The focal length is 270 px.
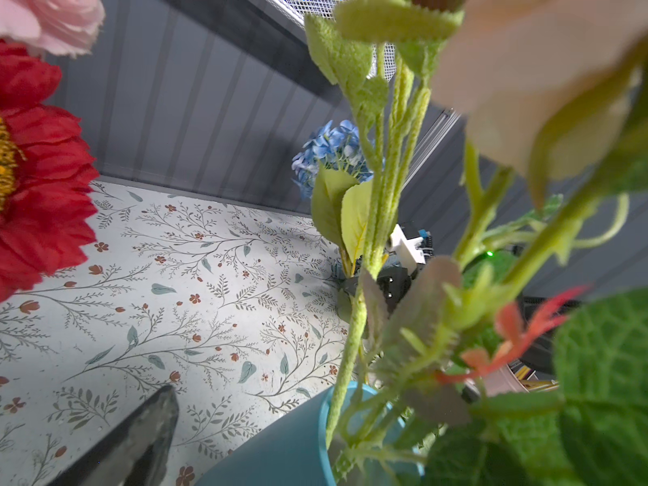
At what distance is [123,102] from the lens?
427 mm

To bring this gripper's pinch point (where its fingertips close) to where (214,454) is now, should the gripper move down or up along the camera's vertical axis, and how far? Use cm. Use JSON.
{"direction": "down", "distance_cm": 15.7}

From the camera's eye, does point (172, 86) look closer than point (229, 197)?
Yes

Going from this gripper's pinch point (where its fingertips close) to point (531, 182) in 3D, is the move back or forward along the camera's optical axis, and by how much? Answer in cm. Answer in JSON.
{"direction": "back", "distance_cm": 2.6}

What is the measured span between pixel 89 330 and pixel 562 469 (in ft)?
1.286

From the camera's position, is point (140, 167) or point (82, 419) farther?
point (140, 167)

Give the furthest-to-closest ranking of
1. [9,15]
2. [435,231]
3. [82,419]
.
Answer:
[435,231]
[82,419]
[9,15]

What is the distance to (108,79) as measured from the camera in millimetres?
399

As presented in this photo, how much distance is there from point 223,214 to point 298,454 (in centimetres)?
50.1

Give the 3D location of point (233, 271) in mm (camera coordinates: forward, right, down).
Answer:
(475, -161, 47)

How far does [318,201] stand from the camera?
1.429 ft

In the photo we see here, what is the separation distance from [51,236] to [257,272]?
0.418 meters

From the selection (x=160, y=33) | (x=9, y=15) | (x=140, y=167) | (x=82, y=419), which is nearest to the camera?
(x=9, y=15)

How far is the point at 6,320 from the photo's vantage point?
0.841 feet

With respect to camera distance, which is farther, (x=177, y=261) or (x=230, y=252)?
(x=230, y=252)

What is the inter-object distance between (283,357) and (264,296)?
0.108m

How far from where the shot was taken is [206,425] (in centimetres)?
29.5

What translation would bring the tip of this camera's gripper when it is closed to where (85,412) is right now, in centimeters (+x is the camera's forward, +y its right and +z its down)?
(15.2, -22.1, 9.9)

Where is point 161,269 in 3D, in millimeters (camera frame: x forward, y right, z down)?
(395, -243, 37)

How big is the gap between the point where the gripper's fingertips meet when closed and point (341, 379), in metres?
0.045

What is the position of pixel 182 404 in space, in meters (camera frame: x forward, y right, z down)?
(0.295, -0.159, 0.168)

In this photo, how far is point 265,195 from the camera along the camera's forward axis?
27.64 inches

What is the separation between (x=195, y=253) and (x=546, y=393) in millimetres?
473

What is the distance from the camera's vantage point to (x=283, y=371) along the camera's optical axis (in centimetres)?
39.5

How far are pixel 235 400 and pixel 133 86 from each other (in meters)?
0.466

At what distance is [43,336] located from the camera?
26.5 centimetres

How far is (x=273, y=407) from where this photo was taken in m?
0.352
